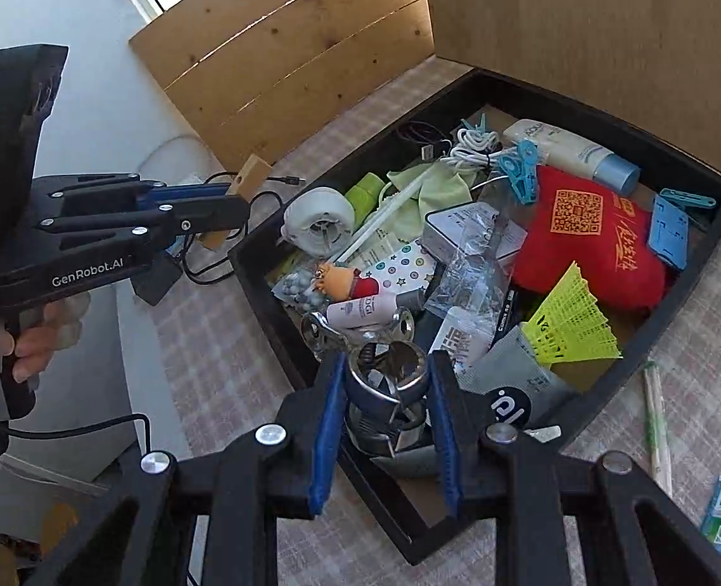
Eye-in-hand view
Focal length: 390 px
- I'm trying to figure out if the spot at (302, 583) or the metal spring clip at pixel (385, 363) is closer to the camera. Which?
= metal spring clip at pixel (385, 363)
- The spot at (634, 385) and the spot at (271, 120): which is further from the camera?
= spot at (271, 120)
- For this image, determine the depth of the spot at (484, 128). In centimeters, please.
= 37.8
- I'd like to know which is nearer the camera: the spot at (198, 92) or the spot at (641, 285).
= spot at (641, 285)
- Say how far the metal spring clip at pixel (385, 363) is from the spot at (438, 70). In centimeters, please.
= 51.6
- how far between the spot at (641, 285) and the spot at (198, 92)
In centimeters, please.
= 52.2
